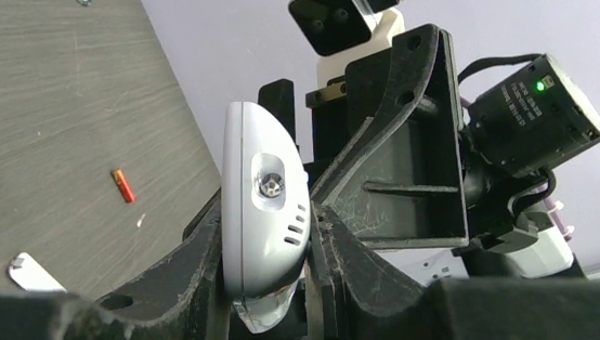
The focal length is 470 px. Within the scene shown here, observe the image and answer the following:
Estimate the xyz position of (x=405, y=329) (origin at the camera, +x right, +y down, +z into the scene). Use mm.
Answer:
(10, 15, 44)

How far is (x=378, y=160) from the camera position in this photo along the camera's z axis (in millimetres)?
193

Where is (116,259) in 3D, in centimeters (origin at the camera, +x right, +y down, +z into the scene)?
(-20.1, 9.8, 50.8)

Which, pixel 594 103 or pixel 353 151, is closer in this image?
pixel 353 151

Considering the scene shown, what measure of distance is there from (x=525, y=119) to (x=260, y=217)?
0.709 ft

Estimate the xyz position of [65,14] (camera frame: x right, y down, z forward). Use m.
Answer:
(-0.294, -0.194, 0.566)

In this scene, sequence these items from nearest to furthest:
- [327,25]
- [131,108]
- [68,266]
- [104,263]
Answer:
[327,25] < [68,266] < [104,263] < [131,108]

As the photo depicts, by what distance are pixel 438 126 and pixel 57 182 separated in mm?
398

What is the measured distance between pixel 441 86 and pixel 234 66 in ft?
2.161

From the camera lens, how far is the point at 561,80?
0.253 m

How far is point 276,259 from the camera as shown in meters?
0.099

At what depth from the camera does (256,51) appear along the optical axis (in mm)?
819

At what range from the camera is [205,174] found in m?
0.790

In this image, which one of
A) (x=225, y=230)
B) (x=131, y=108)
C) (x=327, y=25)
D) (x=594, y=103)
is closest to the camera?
(x=225, y=230)

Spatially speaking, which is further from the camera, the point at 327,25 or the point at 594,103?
the point at 594,103

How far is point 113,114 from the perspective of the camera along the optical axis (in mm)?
596

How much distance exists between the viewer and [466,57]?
2.559 ft

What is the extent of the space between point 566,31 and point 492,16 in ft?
0.390

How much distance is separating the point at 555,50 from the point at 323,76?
24.66 inches

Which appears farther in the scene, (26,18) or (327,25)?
(26,18)

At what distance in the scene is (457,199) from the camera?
0.207m

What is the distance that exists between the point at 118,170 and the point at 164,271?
1.665 feet

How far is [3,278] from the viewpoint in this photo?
372 millimetres
